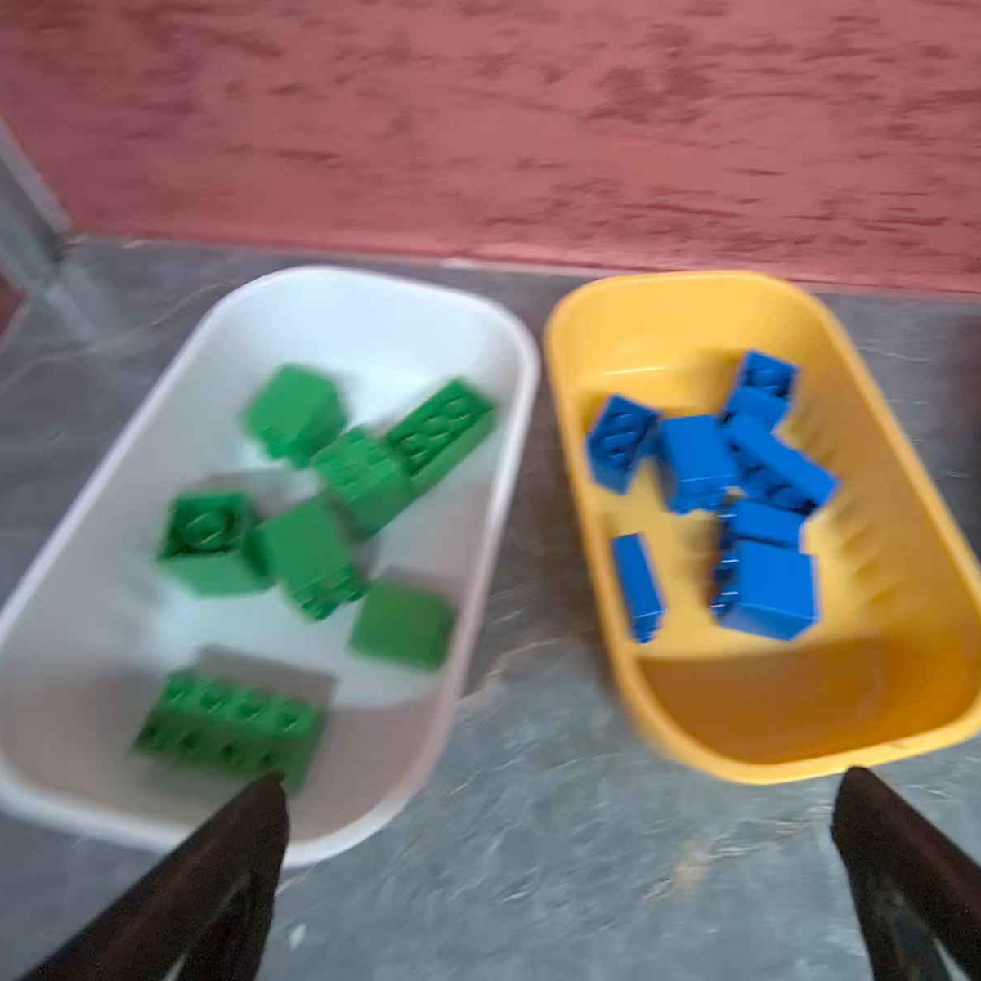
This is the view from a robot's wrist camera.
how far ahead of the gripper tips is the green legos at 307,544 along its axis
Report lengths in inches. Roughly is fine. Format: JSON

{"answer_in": 6}

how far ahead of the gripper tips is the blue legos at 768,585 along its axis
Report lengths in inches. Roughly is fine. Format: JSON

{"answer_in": 6}

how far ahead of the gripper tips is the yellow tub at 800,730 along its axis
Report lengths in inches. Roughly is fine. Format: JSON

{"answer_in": 5}

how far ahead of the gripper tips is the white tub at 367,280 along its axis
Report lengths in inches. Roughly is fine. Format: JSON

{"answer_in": 10}

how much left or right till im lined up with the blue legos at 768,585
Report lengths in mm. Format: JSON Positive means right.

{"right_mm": 100}

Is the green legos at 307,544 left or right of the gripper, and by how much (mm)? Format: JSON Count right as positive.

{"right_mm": -112}

